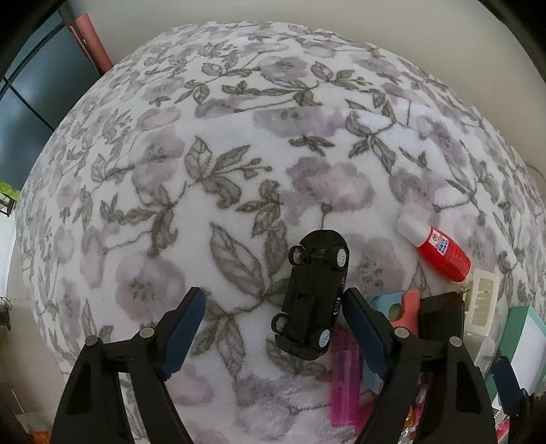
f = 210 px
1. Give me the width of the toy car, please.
0.031 m.
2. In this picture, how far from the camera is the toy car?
0.103 m.
